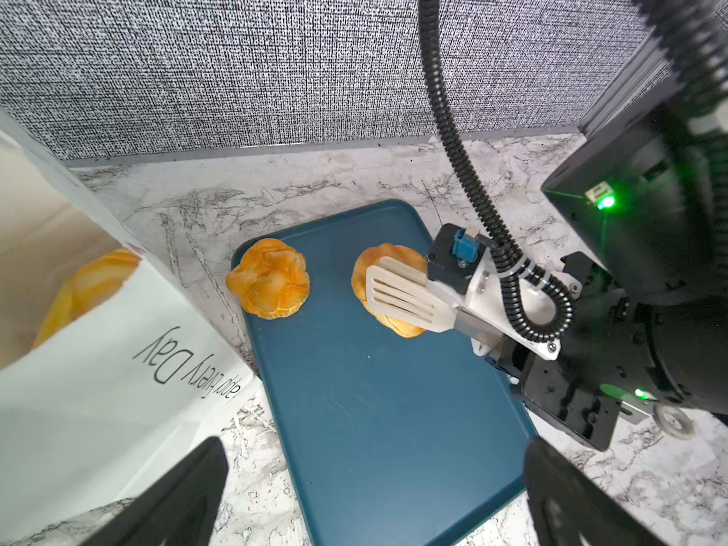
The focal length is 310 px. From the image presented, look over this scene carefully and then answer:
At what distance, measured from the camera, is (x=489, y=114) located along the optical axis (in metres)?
0.575

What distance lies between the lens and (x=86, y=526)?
0.274 metres

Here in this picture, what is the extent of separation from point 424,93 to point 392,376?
42.3 centimetres

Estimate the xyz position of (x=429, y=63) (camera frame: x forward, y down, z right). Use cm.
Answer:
(15.6, -9.9, 3.4)

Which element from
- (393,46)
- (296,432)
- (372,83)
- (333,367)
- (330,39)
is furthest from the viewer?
(372,83)

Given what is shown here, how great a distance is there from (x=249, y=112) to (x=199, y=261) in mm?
225

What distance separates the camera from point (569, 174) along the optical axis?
108 millimetres

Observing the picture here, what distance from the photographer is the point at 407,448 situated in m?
0.331

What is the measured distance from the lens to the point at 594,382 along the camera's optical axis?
0.164 m

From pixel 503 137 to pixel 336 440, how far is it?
1.877ft

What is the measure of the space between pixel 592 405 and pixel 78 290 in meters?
0.356

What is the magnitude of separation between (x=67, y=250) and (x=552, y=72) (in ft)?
2.381

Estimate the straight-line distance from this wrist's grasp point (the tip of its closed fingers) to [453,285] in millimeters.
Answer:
124

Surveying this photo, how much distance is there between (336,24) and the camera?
1.301ft

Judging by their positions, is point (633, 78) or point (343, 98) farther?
point (633, 78)

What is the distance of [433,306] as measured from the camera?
0.281 metres

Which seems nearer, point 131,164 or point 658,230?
point 658,230

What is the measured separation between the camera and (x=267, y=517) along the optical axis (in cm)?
29.4

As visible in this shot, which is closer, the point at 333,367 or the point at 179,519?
the point at 179,519

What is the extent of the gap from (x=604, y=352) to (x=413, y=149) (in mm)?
446

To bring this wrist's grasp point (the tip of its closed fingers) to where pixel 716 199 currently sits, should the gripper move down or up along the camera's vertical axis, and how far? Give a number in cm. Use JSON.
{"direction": "up", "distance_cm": 7.2}

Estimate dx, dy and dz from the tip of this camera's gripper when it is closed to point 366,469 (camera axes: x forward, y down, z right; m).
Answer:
(0.224, 0.141, 0.002)

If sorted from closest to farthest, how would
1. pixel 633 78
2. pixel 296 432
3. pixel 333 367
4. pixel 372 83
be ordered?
pixel 296 432 → pixel 333 367 → pixel 372 83 → pixel 633 78

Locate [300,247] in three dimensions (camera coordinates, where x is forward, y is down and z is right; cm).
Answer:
(41.3, -3.1, -8.4)

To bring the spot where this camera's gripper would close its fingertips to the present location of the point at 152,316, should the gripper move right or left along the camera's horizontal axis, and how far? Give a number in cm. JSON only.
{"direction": "left", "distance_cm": 8.6}

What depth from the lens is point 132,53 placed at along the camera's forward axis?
14.57 inches

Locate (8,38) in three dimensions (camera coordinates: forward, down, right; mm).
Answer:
(335, -228, -371)
